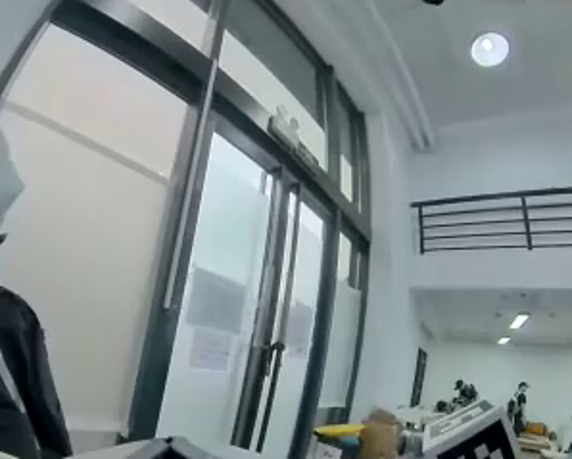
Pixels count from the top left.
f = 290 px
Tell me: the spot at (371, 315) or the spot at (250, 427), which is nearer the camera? the spot at (250, 427)
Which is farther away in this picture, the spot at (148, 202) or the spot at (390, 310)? the spot at (390, 310)
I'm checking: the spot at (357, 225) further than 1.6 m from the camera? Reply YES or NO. YES
